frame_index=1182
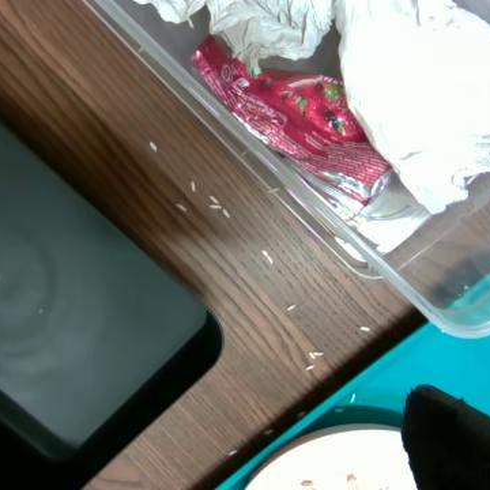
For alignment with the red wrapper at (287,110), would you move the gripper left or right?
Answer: Right.
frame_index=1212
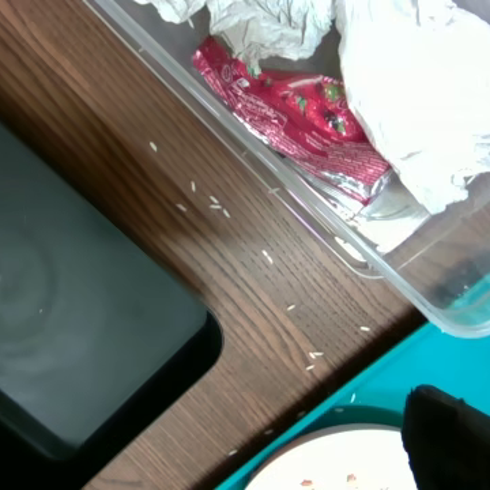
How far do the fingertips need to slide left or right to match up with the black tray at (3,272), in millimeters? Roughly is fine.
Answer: 126 millimeters left.
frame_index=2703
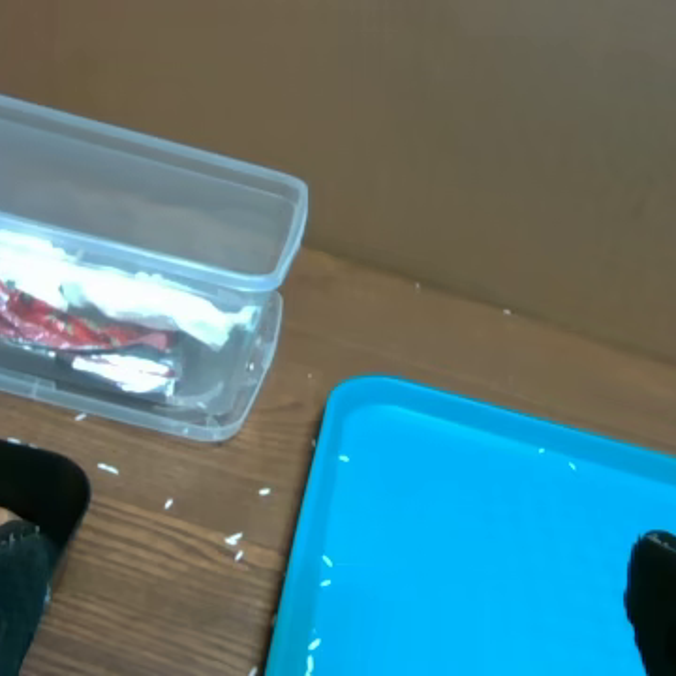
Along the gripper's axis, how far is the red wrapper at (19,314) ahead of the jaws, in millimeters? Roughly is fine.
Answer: 237 millimeters.
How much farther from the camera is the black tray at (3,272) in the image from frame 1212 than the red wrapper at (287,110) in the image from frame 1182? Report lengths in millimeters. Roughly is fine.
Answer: 58 millimeters.
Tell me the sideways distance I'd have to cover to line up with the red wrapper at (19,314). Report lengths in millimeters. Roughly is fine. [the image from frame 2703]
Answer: 177 millimeters left.
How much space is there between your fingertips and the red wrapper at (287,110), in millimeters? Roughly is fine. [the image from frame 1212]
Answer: 183 millimeters.
